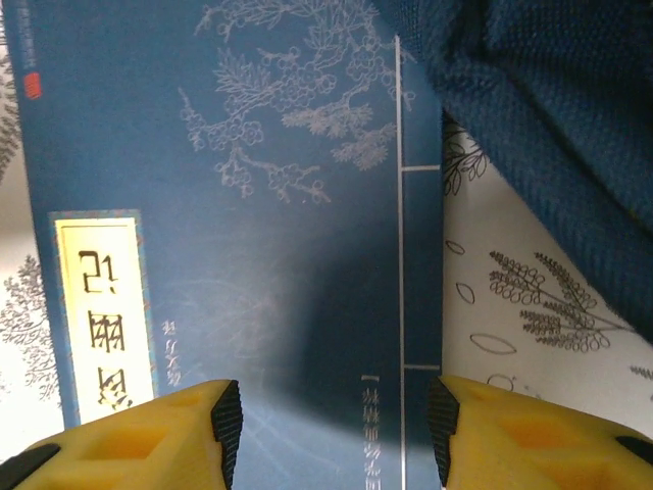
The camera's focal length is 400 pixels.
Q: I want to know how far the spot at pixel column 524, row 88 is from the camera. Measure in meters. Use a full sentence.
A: From the viewpoint of this photo, the spot at pixel column 524, row 88 is 0.083 meters away.
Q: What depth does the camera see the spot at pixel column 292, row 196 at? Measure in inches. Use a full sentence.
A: From the lens, the spot at pixel column 292, row 196 is about 4.0 inches away.
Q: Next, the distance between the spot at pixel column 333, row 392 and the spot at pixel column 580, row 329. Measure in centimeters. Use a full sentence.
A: distance from the spot at pixel column 333, row 392 to the spot at pixel column 580, row 329 is roughly 6.4 centimeters
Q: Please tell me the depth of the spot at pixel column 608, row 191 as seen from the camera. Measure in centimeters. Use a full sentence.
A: The spot at pixel column 608, row 191 lies at roughly 8.2 centimeters from the camera.
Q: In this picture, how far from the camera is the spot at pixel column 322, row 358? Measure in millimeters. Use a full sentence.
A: The z-distance from the camera to the spot at pixel column 322, row 358 is 106 millimeters.
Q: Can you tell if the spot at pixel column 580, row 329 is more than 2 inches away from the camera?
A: Yes.
